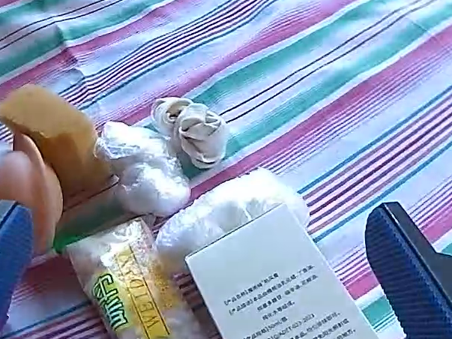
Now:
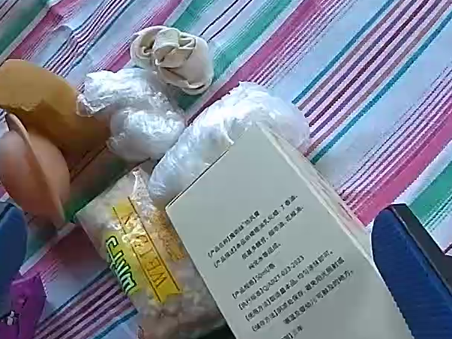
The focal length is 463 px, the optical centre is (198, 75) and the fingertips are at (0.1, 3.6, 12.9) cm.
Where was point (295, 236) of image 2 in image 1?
[308, 298]
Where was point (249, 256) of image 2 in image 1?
[264, 309]
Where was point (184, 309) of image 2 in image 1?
out of view
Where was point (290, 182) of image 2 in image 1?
[308, 254]
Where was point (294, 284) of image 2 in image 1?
[303, 336]
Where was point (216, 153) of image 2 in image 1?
[234, 221]
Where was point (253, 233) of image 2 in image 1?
[270, 291]
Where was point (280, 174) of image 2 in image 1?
[301, 247]
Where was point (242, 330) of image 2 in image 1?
out of view
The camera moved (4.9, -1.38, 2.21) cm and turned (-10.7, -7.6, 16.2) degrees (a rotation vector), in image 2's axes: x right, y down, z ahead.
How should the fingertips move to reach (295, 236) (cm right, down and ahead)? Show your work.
Match in image 1: (308, 298)
Lens distortion: too large to triangulate
Estimated depth ≈ 13.5 cm
Right of the camera ≈ 3.0 cm
Down from the camera ≈ 5.0 cm
From the fingertips = (right, down, depth) − fingertips = (3.0, 5.0, 13.5) − (0.1, 3.6, 12.9) = (2.9, 1.4, 0.6) cm
Between the fingers? maybe
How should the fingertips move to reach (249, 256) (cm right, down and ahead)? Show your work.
Match in image 1: (264, 309)
Lens distortion: too large to triangulate
Estimated depth ≈ 14.2 cm
Right of the camera ≈ 1.7 cm
Down from the camera ≈ 5.9 cm
From the fingertips = (right, down, depth) − fingertips = (1.7, 5.9, 14.2) − (0.1, 3.6, 12.9) = (1.6, 2.3, 1.3) cm
Between the fingers? no
